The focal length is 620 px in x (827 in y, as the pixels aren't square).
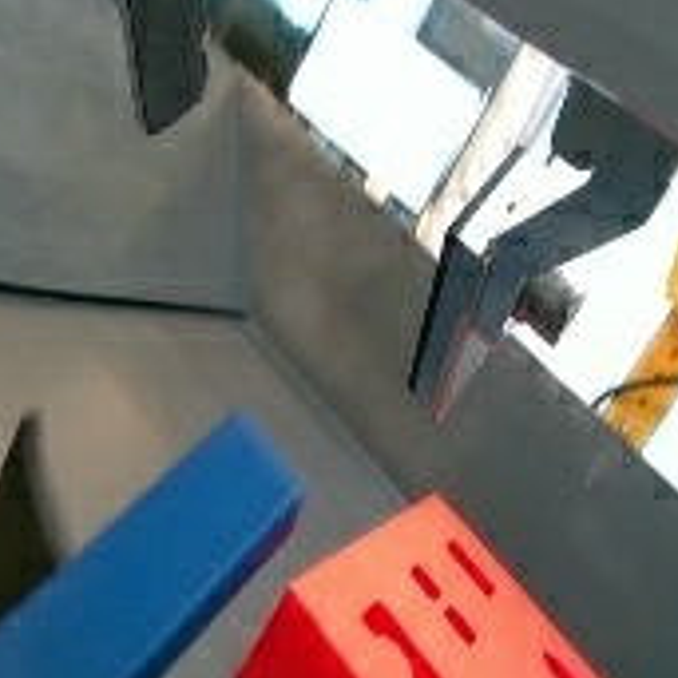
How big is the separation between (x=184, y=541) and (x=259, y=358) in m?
0.405

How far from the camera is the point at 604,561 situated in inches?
20.83

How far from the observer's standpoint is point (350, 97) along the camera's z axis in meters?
2.320

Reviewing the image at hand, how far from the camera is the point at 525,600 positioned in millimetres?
442

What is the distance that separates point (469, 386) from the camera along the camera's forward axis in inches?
22.55

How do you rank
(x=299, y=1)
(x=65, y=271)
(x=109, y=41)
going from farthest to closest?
(x=299, y=1), (x=109, y=41), (x=65, y=271)

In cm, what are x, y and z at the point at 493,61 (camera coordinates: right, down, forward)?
(52.3, -71.3, 219.1)

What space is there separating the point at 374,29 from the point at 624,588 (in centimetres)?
205.9

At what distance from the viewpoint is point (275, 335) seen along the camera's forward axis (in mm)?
627

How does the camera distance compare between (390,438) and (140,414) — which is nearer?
(140,414)

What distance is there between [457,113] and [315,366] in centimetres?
172.7

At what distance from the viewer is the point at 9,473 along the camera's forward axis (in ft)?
0.621

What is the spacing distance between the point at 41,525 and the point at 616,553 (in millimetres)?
475

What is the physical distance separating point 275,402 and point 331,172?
20.2 centimetres

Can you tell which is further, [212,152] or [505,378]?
[212,152]

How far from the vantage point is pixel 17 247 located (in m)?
0.379

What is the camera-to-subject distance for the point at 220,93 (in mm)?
626

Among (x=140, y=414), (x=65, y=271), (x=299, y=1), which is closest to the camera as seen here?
(x=140, y=414)

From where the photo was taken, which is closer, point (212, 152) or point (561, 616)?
point (561, 616)

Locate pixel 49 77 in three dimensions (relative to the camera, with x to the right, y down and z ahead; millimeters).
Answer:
(-206, -141, 419)

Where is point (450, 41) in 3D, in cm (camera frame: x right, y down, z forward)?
(38.7, -78.9, 224.5)

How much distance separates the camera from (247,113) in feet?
2.188

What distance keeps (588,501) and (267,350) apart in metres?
0.297
